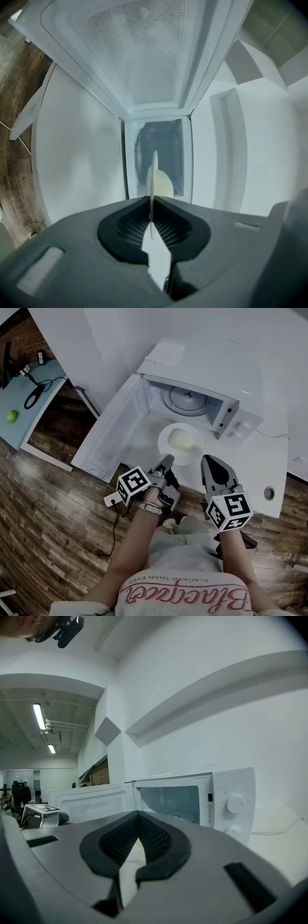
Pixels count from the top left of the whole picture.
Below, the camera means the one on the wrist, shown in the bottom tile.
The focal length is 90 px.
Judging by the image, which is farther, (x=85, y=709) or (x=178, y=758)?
(x=85, y=709)

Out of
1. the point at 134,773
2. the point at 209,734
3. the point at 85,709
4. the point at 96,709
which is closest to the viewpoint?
the point at 209,734

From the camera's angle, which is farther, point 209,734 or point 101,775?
point 101,775

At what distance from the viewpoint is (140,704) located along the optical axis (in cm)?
63.4

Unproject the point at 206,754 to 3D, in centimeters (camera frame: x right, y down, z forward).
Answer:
(32.0, -9.4, 51.9)

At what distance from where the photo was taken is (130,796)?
15.95 inches

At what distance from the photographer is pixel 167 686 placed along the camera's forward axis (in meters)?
0.464

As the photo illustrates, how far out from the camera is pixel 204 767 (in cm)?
53.4

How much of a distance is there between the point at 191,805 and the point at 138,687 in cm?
101.1

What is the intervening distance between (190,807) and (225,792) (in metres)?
0.365

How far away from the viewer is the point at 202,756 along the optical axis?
0.536 meters

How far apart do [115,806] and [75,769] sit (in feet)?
19.368

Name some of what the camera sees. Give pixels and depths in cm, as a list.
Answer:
- microwave [190,797]: 51.1 cm

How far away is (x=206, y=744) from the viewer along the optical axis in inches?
20.31

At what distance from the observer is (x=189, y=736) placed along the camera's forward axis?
1.901 feet

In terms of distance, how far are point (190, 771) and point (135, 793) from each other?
1.259ft

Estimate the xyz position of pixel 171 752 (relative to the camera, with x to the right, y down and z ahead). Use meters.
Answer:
(0.134, -0.132, 0.674)

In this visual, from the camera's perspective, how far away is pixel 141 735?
87.4cm
